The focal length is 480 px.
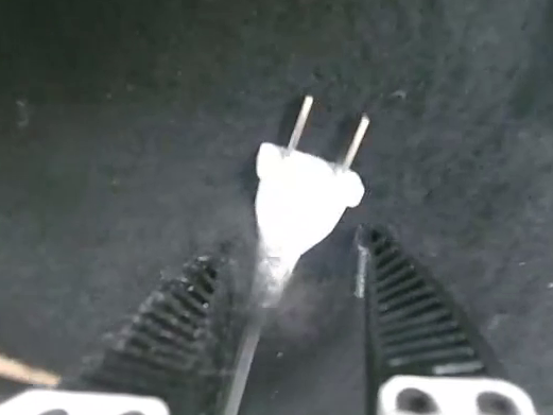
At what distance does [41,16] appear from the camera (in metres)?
0.098

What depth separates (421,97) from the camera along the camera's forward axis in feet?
0.344

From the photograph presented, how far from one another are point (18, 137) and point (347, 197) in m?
0.076

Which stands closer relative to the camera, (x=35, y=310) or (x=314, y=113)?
(x=314, y=113)

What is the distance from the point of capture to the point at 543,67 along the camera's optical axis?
0.101 m

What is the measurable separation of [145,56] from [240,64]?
0.065ft

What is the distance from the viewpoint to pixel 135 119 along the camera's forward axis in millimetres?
108

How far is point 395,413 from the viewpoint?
75mm

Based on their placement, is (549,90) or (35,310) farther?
(35,310)

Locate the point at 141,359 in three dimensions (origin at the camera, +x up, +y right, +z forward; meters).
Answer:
(-0.026, -0.023, 0.086)

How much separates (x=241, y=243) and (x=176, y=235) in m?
0.016

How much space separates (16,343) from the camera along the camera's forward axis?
137 millimetres

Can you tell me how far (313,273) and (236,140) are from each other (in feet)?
0.133

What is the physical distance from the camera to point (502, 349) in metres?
0.136

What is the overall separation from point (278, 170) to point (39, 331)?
0.080 m

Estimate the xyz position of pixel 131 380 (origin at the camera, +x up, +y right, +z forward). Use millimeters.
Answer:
(-28, -24, 81)

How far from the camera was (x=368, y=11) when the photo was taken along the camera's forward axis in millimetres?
97

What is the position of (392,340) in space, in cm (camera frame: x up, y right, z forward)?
(-2.5, 2.2, 9.2)

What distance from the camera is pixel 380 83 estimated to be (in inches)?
4.08

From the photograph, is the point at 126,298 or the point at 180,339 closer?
the point at 180,339
